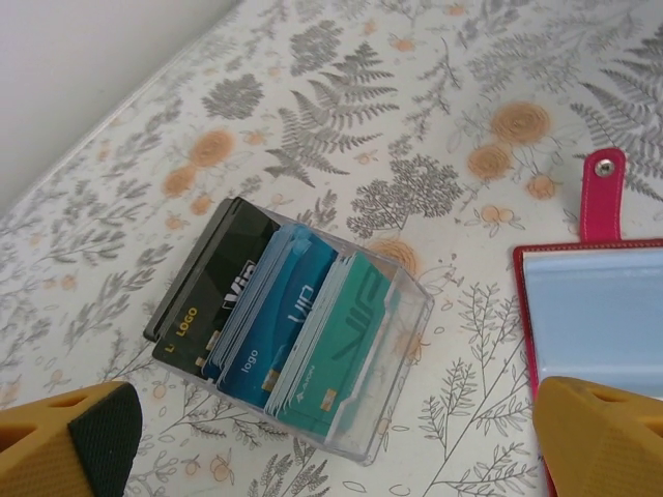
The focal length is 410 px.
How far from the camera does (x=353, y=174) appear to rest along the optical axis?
0.312 m

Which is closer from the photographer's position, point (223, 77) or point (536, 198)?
point (536, 198)

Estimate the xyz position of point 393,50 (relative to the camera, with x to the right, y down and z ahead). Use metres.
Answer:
(0.059, -0.176, 0.359)

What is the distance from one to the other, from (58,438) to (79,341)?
28.0 centimetres

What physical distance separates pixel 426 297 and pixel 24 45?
428mm

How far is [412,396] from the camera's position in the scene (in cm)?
23.6

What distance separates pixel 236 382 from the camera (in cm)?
20.4

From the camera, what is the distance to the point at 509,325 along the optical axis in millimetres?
240

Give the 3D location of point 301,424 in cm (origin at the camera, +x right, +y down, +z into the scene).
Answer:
(-1.3, 8.9, 20.5)

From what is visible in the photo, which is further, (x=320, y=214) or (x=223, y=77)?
(x=223, y=77)

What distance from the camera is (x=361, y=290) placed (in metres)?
0.227

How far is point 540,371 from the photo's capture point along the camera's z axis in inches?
8.62

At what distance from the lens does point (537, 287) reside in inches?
9.34

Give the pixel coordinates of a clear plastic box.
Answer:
(399,342)

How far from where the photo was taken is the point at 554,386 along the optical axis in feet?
0.281

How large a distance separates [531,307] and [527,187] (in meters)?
0.087

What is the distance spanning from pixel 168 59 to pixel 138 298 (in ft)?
0.975

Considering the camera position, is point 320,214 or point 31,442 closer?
point 31,442
